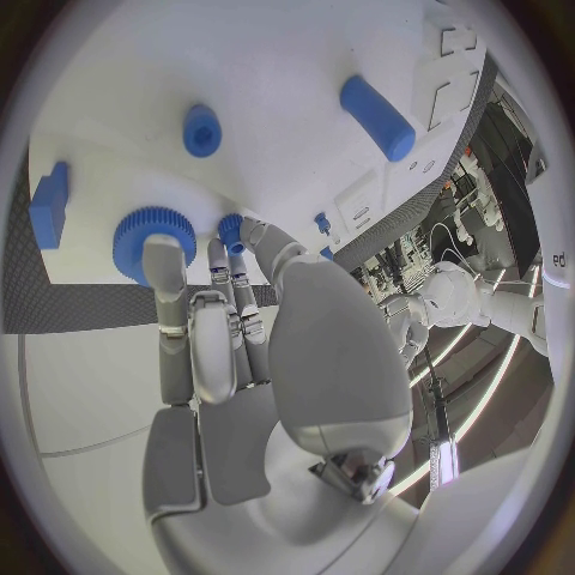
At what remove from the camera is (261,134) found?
0.220 ft

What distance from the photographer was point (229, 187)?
88 millimetres

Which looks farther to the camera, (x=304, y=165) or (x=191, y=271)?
(x=191, y=271)

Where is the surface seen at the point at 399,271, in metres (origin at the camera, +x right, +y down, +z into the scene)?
(0.582, -0.067, 0.689)

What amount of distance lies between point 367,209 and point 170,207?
0.735 ft

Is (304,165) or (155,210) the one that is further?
(304,165)

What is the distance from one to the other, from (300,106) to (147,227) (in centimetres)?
9.8

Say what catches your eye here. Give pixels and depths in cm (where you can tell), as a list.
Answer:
- board (277, 73)
- blue bushing (201, 131): 4.2 cm
- blue gear (153, 230): 7.8 cm
- blue block (48, 203)
- small blue peg (230, 224): 11.7 cm

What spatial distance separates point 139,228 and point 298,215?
139mm

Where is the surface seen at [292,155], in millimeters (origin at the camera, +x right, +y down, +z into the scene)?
(6, -65, 86)

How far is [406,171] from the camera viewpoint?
0.152 m

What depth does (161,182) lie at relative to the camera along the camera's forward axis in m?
0.067

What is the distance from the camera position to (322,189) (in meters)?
0.143

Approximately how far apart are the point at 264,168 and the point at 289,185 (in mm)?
27

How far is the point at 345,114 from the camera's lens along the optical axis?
0.222ft

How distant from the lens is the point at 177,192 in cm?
7.8

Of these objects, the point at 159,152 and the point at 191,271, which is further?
the point at 191,271

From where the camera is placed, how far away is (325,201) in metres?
0.162
